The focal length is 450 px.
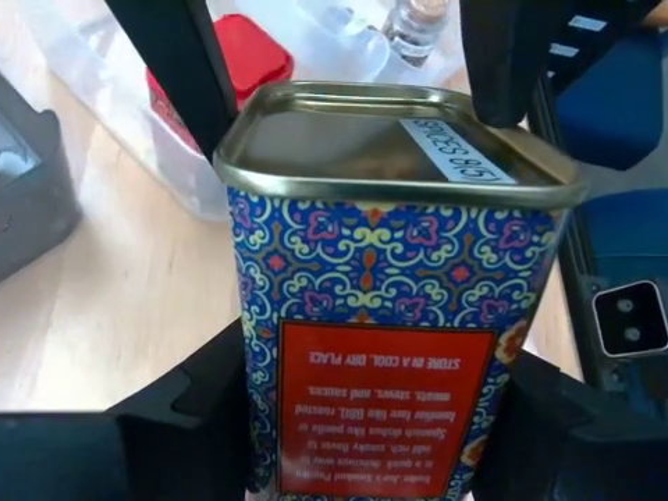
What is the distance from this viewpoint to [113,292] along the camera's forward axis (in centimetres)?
24.5

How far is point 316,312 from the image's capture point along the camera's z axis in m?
0.06

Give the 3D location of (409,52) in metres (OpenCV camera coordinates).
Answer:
(0.052, -0.138, 0.320)

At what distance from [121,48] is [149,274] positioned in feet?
0.57

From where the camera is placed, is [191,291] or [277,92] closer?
[277,92]

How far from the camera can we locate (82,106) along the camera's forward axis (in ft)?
0.93

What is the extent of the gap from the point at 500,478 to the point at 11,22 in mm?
386

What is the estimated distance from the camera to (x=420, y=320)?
63 mm

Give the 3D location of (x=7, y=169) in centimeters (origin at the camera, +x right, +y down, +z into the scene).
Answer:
(-19.5, -4.9, 25.3)

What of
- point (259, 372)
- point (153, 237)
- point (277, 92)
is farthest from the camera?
point (153, 237)

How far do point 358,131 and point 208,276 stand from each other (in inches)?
8.05

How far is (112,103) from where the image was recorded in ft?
0.88

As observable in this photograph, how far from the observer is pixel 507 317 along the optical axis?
63 millimetres

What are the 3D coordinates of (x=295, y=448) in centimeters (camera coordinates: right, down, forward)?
(-0.6, 3.3, 7.3)

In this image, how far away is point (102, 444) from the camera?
3.4 centimetres

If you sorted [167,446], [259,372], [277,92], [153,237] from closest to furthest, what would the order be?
1. [167,446]
2. [259,372]
3. [277,92]
4. [153,237]

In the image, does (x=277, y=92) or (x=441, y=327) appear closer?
(x=441, y=327)

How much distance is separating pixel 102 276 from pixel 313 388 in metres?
0.22

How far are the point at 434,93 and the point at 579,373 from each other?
0.913 ft

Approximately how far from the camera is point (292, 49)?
0.34 m

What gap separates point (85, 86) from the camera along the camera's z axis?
0.27 m

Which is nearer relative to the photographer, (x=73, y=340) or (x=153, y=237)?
(x=73, y=340)

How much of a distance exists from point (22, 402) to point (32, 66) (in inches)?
8.64
